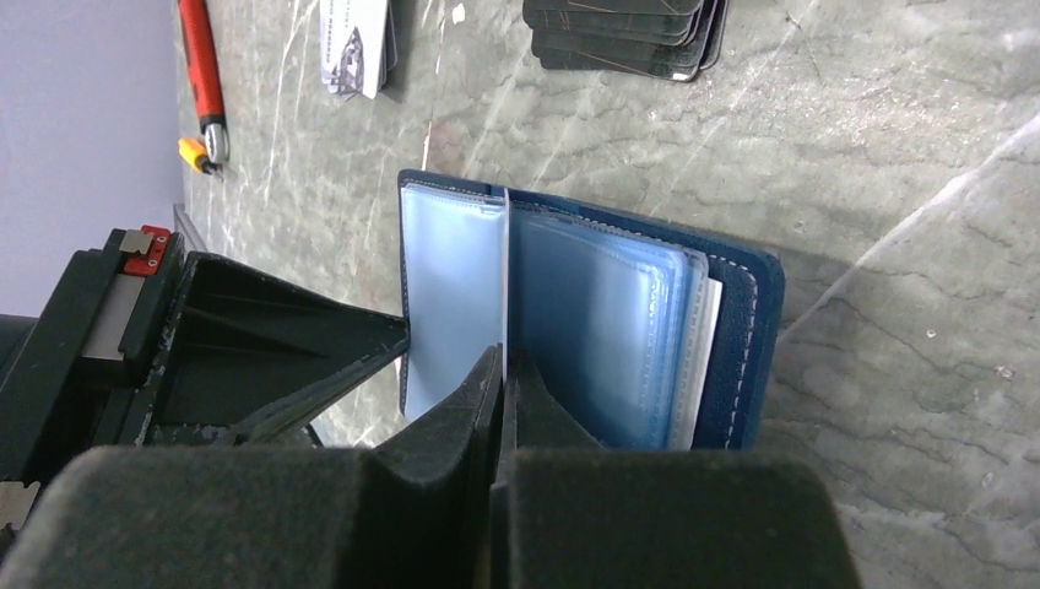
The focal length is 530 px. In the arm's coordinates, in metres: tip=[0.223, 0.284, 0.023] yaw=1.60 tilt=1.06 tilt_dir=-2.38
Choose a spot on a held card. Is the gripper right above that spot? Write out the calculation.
Held card: pixel (505, 263)
Going straight down, the gripper lands at: (550, 349)
Gap right in the picture ≈ -0.006 m
Gap up in the picture ≈ 0.025 m
Picture right, in the arm's axes = (cos(yaw), sin(yaw)) = (cos(1.60), sin(1.60)) = (-0.029, 1.000)
Picture up, in the arm's axes = (-sin(yaw), cos(yaw)) = (-1.000, -0.029)
Move = gap right * picture right + gap up * picture up = -0.006 * (-0.029, 1.000) + 0.025 * (-1.000, -0.029) = (-0.025, -0.007) m
Goal = tip + move = (0.223, 0.284) + (-0.025, -0.007) = (0.198, 0.277) m
Distance to move = sqrt((-0.025)^2 + (-0.007)^2) = 0.026 m
Lined up (within 0.02 m)? 0.026 >= 0.02, so no
